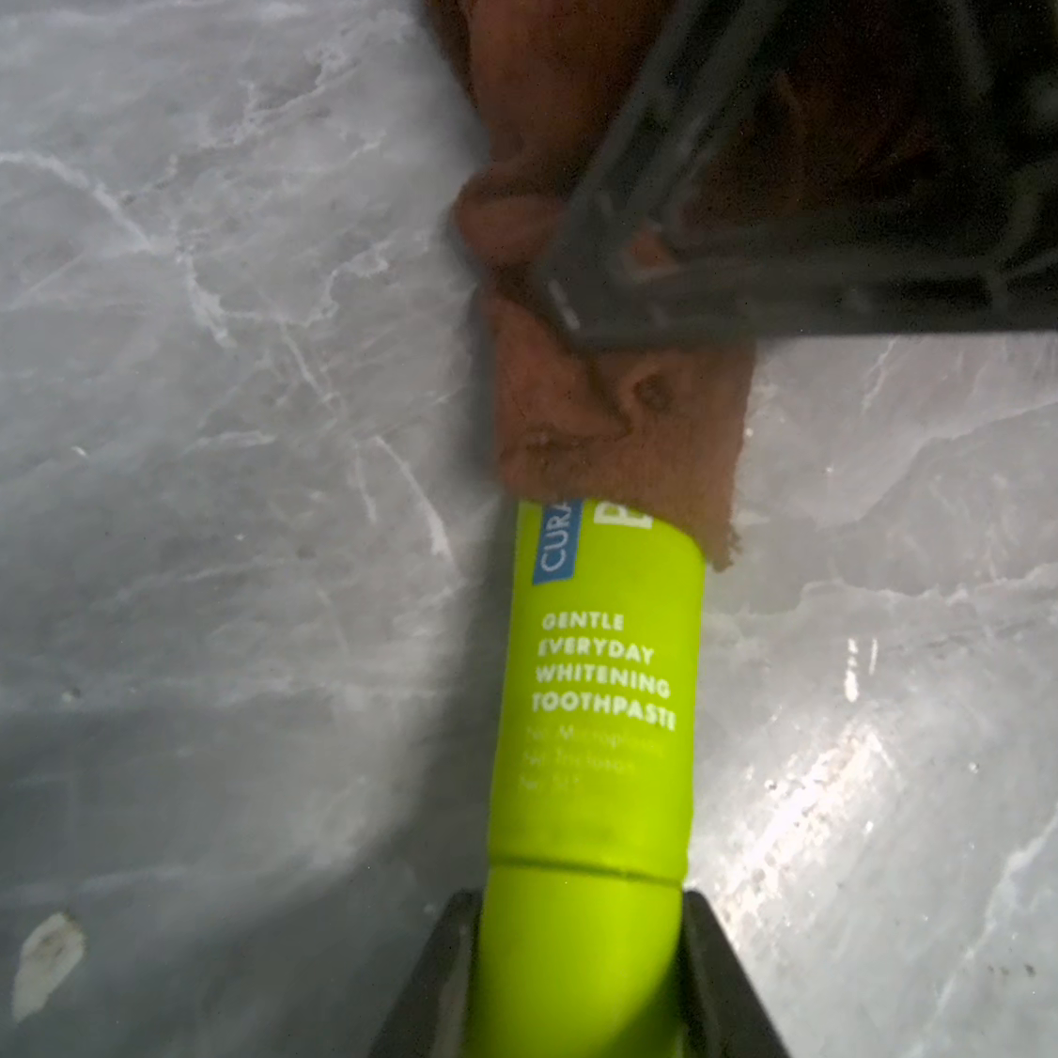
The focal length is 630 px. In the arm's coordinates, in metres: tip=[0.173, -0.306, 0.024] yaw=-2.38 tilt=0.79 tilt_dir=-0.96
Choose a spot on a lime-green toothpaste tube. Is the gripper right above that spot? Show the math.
Lime-green toothpaste tube: pixel (599, 703)
Going straight down, the gripper lands at: (591, 921)
Error right in the image ≈ -0.001 m
Error up in the image ≈ 0.028 m
Image right, in the arm's axes = (cos(yaw), sin(yaw)) = (cos(-2.38), sin(-2.38)) = (-0.724, -0.690)
Image up, in the arm's axes = (-sin(yaw), cos(yaw)) = (0.690, -0.724)
Move = error right * image right + error up * image up = -0.001 * (-0.724, -0.690) + 0.028 * (0.690, -0.724) = (0.020, -0.020) m
New position = tip + move = (0.173, -0.306) + (0.020, -0.020) = (0.193, -0.326) m
Distance to move = sqrt(0.020^2 + (-0.020)^2) = 0.028 m
Lined up (within 0.02 m)? 0.028 >= 0.02, so no
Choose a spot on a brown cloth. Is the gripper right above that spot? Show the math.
Brown cloth: pixel (613, 439)
Going straight down, the gripper lands at: (591, 921)
Error right in the image ≈ 0.003 m
Error up in the image ≈ 0.072 m
Image right, in the arm's axes = (cos(yaw), sin(yaw)) = (cos(-2.38), sin(-2.38)) = (-0.724, -0.690)
Image up, in the arm's axes = (-sin(yaw), cos(yaw)) = (0.690, -0.724)
Move = error right * image right + error up * image up = 0.003 * (-0.724, -0.690) + 0.072 * (0.690, -0.724) = (0.048, -0.054) m
New position = tip + move = (0.173, -0.306) + (0.048, -0.054) = (0.221, -0.360) m
Distance to move = sqrt(0.048^2 + (-0.054)^2) = 0.072 m
Lined up (within 0.02 m)? 0.072 >= 0.02, so no
